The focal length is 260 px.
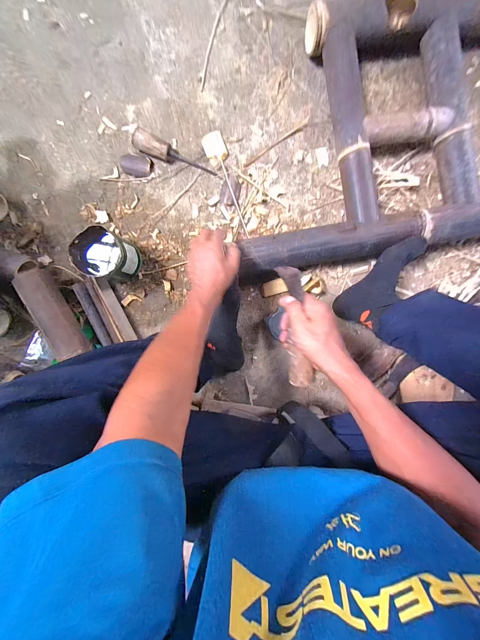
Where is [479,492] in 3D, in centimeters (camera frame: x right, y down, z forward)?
(26.0, 18.6, 27.9)

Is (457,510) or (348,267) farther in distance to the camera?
(348,267)

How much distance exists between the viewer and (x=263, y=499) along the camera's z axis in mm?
244

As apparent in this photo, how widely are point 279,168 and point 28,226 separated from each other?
0.613 meters

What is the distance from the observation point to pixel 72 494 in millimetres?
199

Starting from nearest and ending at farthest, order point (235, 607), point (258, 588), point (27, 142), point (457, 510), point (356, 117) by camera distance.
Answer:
point (235, 607) → point (258, 588) → point (457, 510) → point (356, 117) → point (27, 142)

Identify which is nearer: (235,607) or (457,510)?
(235,607)

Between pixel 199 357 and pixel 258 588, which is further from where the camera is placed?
pixel 199 357

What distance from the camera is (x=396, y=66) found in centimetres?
61.1

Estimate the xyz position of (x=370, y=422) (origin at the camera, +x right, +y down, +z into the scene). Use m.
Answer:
(0.165, 0.128, 0.323)

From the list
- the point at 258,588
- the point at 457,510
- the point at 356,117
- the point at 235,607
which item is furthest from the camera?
the point at 356,117

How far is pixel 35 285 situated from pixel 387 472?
2.234ft

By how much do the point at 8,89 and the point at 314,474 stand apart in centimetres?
98.2

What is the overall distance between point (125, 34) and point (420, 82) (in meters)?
0.697

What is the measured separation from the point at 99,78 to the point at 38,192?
30.0 cm

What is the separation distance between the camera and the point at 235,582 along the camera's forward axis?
0.551ft

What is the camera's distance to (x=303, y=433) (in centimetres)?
39.3

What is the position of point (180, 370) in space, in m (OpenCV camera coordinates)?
(-0.071, 0.061, 0.306)

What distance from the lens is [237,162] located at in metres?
0.614

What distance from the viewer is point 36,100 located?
0.595 meters

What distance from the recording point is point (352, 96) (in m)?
0.540

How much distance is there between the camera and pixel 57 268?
613 millimetres

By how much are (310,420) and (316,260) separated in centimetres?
33.5
